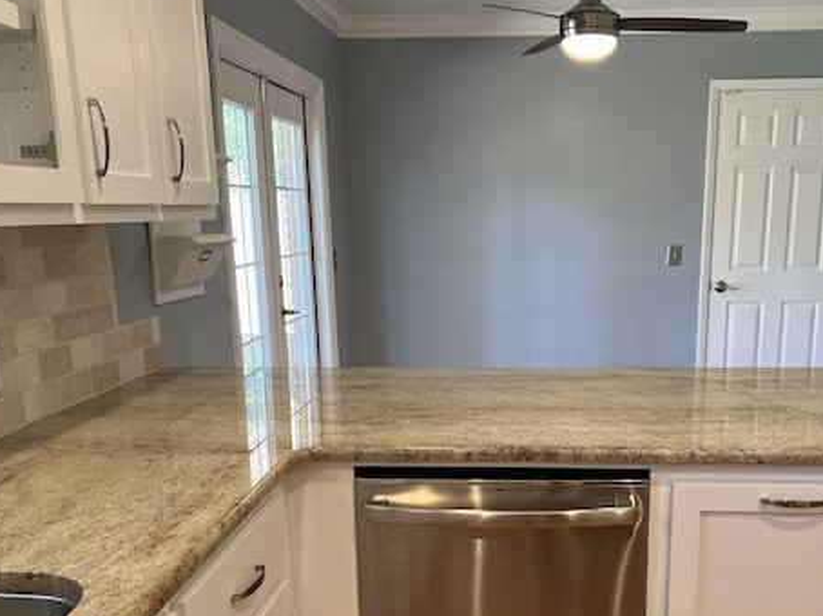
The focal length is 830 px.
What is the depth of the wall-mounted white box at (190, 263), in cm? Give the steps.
Edges: (148, 244), (232, 244)
True span ~ 24.2 cm
Span in the image = 232 - 148 = 84 px
Depth = focal length * true span / span in the image = 830 * 24.2 / 84 = 239.1 cm
